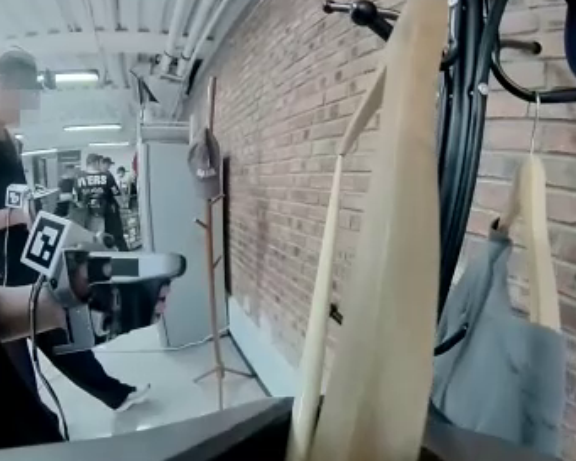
pixel (281, 65) depth estimate: 113 cm
pixel (134, 375) depth from viewpoint: 151 cm
farther item, pixel (233, 370) vs pixel (502, 168): Pixel (233, 370)
Euclidean distance pixel (277, 314) to pixel (174, 308): 93 cm
pixel (526, 201) or pixel (277, 314) farther away: Pixel (277, 314)
